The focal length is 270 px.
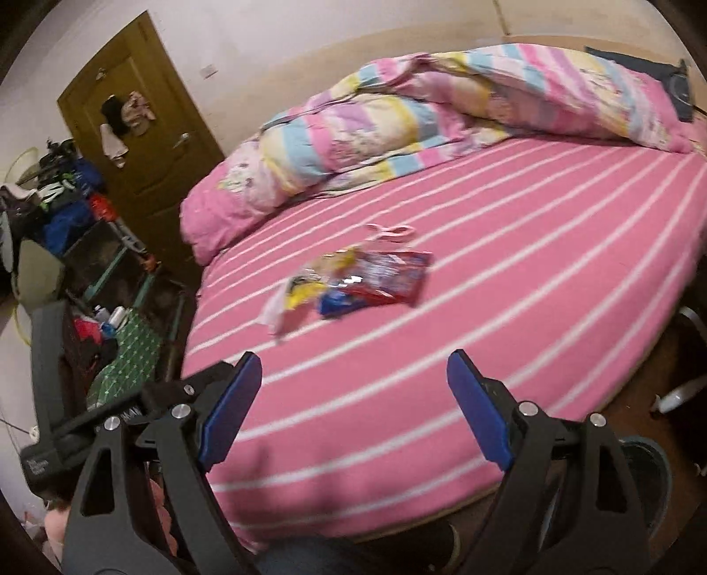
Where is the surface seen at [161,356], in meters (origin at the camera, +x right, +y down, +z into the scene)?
(-0.986, 0.369, 1.104)

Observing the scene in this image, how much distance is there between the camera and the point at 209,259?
71.6cm

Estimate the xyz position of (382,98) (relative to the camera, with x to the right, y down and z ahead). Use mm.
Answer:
(75, -498, 609)

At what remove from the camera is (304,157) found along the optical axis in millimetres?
627

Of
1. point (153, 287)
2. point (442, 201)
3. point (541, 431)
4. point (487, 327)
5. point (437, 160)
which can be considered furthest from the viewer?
point (153, 287)

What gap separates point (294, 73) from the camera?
4.204 ft

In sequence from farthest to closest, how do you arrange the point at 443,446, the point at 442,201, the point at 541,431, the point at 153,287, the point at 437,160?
the point at 153,287, the point at 437,160, the point at 442,201, the point at 443,446, the point at 541,431

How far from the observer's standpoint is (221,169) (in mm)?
700

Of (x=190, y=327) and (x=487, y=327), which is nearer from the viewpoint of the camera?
(x=487, y=327)

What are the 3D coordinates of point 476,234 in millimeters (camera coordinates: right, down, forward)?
(184, -75, 379)

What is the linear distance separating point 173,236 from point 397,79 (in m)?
1.783

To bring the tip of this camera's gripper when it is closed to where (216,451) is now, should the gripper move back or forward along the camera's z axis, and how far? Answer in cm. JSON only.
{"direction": "back", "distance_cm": 6.2}

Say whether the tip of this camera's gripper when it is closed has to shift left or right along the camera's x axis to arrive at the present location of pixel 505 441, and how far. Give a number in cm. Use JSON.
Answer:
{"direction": "right", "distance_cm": 4.4}

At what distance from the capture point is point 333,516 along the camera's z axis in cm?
22.1

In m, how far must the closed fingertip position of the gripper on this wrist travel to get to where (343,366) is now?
0.189

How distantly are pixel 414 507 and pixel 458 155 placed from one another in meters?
0.697

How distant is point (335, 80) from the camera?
137.2 centimetres

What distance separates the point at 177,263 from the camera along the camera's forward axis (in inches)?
69.19

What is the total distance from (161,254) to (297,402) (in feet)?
6.468

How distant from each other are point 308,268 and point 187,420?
31.9 centimetres

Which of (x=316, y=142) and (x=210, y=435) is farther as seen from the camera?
(x=316, y=142)

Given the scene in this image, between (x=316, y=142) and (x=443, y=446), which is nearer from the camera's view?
(x=443, y=446)

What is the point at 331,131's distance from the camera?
617 millimetres

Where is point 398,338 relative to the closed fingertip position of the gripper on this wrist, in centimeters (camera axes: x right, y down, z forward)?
(4.9, 2.6, 17.8)

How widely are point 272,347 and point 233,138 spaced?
5.257ft

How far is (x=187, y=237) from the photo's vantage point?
0.711 metres

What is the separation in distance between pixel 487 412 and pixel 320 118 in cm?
77.4
